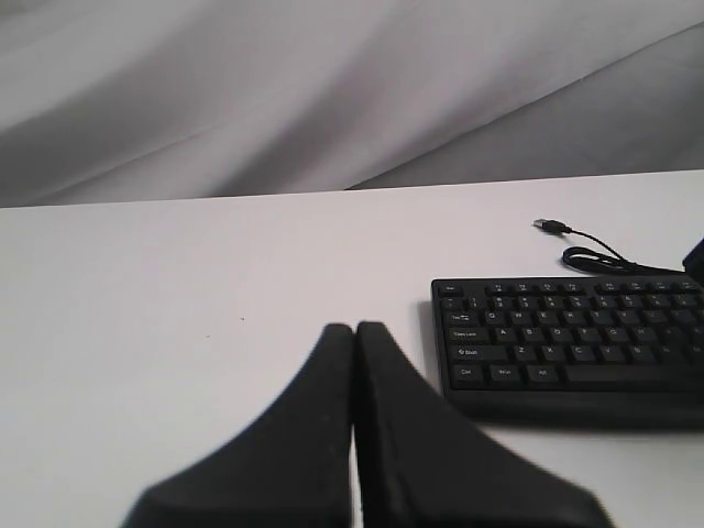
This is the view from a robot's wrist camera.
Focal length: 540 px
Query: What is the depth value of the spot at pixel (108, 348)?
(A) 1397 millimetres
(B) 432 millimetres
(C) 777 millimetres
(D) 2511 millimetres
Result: B
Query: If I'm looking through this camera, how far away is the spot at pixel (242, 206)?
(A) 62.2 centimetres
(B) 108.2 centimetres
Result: A
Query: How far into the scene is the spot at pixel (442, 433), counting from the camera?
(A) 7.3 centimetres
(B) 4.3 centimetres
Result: A
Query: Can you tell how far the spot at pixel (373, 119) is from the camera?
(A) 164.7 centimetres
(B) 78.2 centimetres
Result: B
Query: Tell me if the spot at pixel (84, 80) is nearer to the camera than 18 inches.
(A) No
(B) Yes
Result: A
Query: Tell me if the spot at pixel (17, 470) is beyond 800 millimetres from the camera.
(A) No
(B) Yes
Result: A
